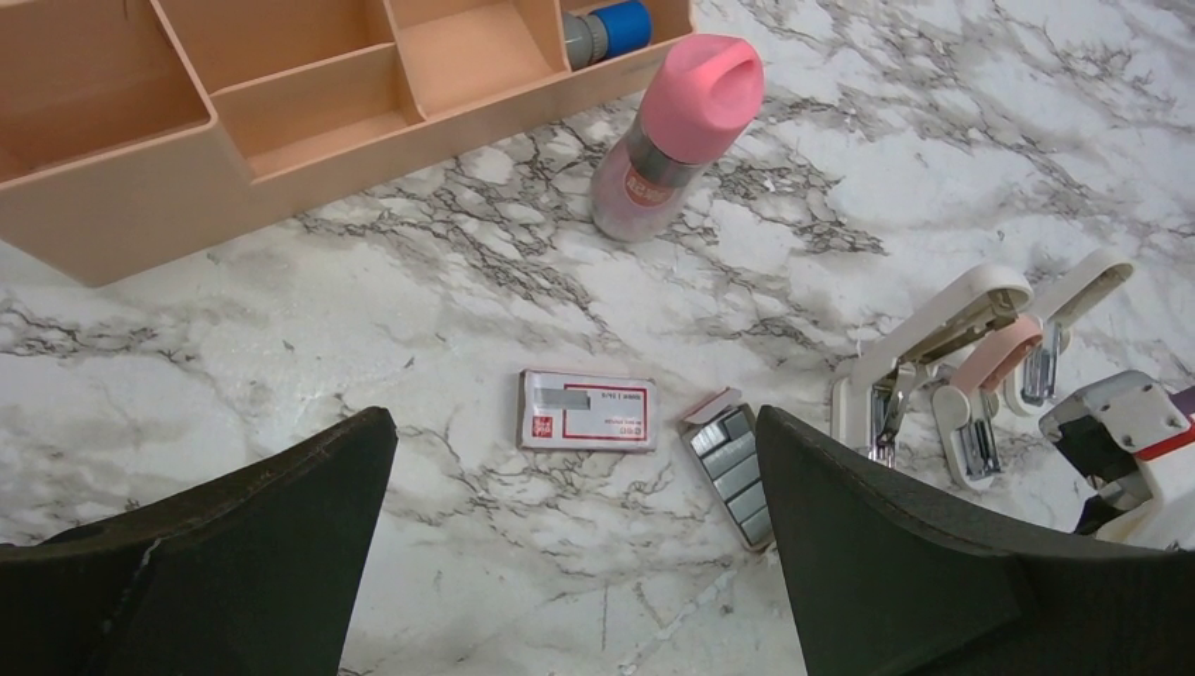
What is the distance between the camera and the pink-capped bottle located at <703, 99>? 8.8 inches
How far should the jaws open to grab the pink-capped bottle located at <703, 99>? 1.4 inches
